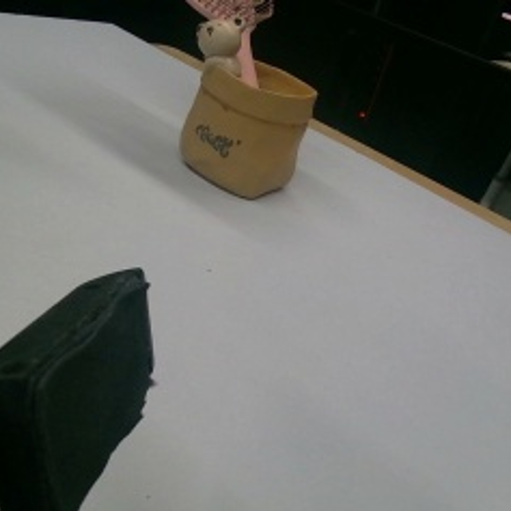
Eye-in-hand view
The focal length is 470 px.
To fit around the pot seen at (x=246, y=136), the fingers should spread 2.9 inches.
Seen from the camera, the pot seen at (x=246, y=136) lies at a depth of 12.0 inches.
